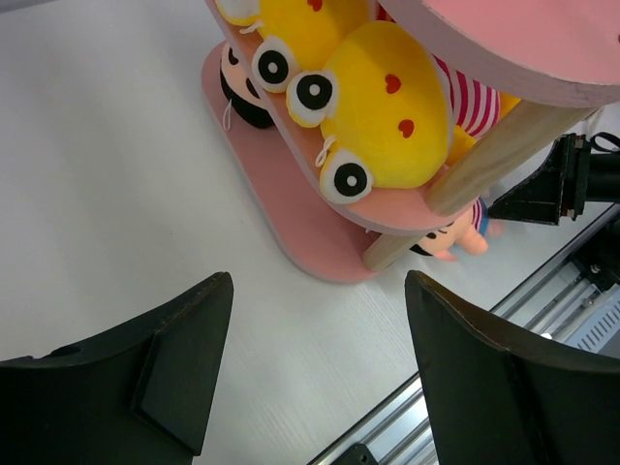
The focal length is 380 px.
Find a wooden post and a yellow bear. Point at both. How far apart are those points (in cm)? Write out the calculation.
Wooden post: at (533, 125), depth: about 20.8 cm
Yellow bear: at (378, 99), depth: about 23.4 cm
Difference across the image: about 8.5 cm
Depth difference = 23.4 - 20.8 = 2.6 cm
Total distance = sqrt(difference across the image^2 + depth difference^2) = sqrt(8.5^2 + 2.6^2) = 8.9 cm
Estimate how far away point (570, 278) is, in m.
0.552
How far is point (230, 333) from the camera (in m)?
0.428
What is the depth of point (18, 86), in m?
0.481
